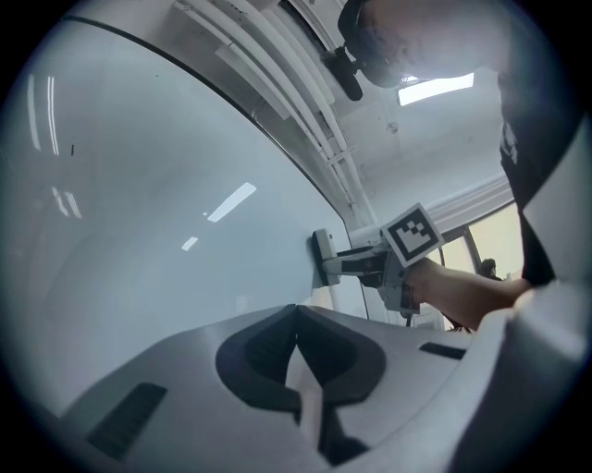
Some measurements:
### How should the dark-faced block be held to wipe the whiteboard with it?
Grip it firmly by its back and keep its flat face pressed evenly against the board as it slides.

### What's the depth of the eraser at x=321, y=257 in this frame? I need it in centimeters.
26.5

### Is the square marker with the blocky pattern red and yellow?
No, it's black and white.

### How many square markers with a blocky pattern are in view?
Just one.

